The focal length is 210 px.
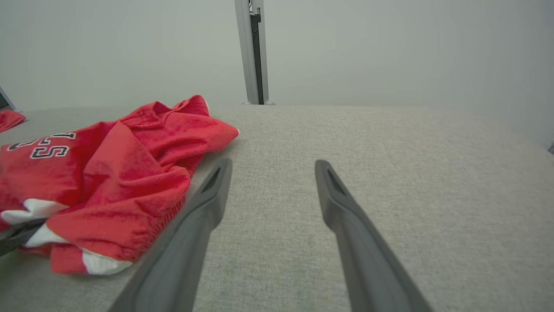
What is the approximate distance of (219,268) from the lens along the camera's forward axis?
147mm

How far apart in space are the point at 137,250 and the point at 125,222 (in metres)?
0.02

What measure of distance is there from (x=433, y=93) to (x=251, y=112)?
1.878ft

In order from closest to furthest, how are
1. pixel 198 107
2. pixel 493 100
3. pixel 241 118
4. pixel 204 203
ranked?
pixel 204 203 < pixel 198 107 < pixel 241 118 < pixel 493 100

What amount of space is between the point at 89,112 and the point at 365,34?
65.3cm

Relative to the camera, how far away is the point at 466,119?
1.022ft

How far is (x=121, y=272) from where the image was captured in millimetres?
147

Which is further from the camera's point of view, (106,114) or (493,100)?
(493,100)

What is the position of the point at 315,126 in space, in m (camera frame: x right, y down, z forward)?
(0.057, -0.039, 0.302)

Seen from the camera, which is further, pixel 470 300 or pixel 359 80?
pixel 359 80

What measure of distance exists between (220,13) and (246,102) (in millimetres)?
251

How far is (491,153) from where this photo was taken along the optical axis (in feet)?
0.77

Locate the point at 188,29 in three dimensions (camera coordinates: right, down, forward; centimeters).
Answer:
(-24.3, -34.4, 57.9)

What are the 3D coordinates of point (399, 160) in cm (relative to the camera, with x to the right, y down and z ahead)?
(13.6, 0.8, 23.0)

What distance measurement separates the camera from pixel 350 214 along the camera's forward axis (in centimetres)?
7.4

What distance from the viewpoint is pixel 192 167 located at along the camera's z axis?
217 mm

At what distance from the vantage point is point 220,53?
0.61m

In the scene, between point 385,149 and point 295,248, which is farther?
point 385,149

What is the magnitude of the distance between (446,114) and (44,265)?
50.8 centimetres

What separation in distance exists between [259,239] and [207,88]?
0.62 metres

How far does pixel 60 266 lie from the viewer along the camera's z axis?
12.7 centimetres

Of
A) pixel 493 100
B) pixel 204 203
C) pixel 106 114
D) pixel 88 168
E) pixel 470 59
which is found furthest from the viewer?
pixel 493 100

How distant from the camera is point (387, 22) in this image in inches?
20.37
